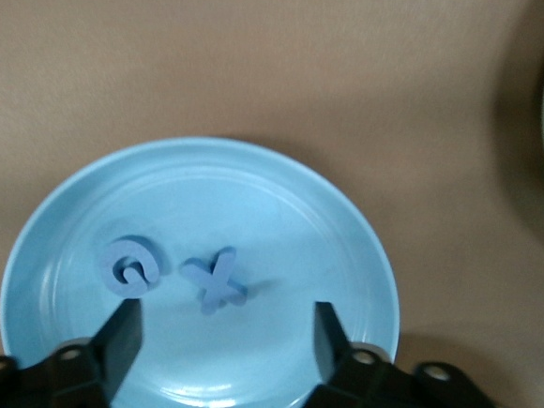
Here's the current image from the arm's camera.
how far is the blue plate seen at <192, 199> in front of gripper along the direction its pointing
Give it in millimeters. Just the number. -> 25
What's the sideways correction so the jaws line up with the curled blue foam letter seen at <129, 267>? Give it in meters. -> left: 0.051
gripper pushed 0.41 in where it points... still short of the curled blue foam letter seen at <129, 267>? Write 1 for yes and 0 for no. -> 1
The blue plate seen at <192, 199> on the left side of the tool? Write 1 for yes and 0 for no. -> 1
